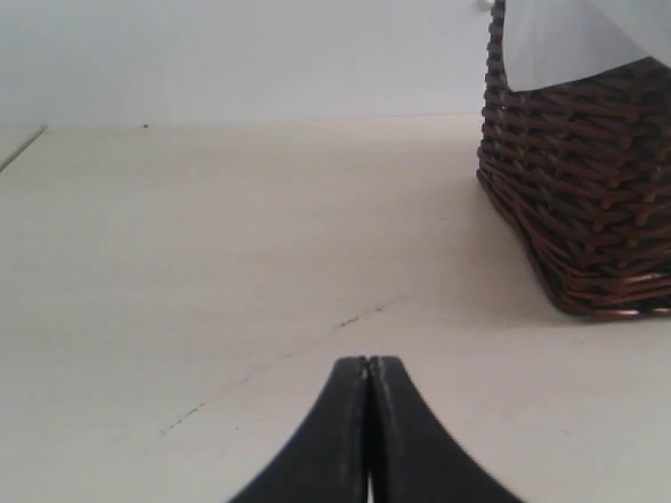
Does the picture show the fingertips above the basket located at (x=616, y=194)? no
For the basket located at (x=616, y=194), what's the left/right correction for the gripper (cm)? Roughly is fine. 15 to the right
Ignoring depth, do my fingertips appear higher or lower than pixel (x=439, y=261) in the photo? lower
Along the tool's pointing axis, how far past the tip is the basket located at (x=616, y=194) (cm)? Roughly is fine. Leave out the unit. 23
